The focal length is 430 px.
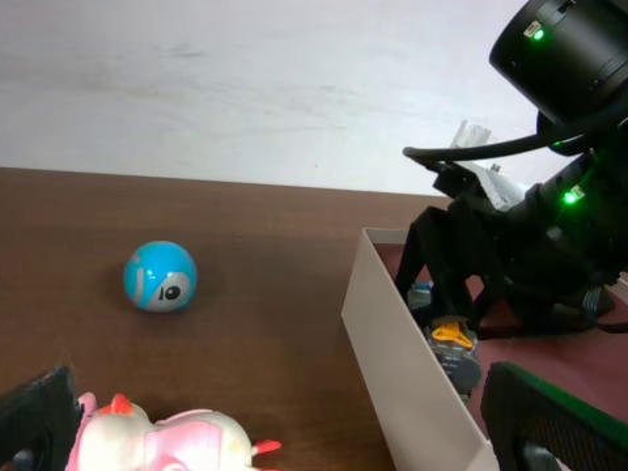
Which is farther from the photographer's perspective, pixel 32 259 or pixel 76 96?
pixel 76 96

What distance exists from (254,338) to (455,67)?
1.523 ft

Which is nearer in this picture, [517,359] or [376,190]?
[517,359]

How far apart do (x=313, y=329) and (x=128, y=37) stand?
0.409 meters

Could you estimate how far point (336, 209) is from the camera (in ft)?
1.923

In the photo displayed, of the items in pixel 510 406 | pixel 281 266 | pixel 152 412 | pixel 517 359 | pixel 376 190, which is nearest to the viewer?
pixel 510 406

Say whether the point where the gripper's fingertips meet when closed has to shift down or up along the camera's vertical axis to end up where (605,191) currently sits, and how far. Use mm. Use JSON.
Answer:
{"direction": "up", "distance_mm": 55}

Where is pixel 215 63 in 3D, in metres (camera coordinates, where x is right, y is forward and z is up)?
(-0.126, 0.529, 0.218)

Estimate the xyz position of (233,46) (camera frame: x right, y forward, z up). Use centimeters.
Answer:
(-10.1, 52.3, 23.6)

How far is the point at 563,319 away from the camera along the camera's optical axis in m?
0.248

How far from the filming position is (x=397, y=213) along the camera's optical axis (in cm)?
60.9

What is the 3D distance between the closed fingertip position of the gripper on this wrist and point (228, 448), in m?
0.148

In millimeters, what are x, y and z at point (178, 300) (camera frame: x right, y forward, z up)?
(-109, 335, -52)

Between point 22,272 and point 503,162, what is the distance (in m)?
0.656

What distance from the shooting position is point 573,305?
239mm

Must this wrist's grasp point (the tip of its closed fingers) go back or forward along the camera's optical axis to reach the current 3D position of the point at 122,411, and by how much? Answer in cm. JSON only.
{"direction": "forward", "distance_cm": 12.2}

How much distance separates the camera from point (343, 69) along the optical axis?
1.850 ft

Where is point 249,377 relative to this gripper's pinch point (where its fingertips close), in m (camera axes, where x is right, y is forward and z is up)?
(-0.041, 0.218, -0.072)

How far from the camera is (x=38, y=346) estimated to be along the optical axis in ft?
0.989

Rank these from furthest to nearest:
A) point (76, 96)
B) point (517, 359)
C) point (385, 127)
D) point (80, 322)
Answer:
point (385, 127)
point (76, 96)
point (517, 359)
point (80, 322)

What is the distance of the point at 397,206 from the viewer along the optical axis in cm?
63.2

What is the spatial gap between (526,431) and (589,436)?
17 millimetres

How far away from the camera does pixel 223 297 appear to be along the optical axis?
387 mm

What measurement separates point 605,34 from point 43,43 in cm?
55.0

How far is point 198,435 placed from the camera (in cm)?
20.9

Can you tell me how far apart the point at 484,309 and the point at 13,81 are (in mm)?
575

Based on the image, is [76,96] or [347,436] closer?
[347,436]
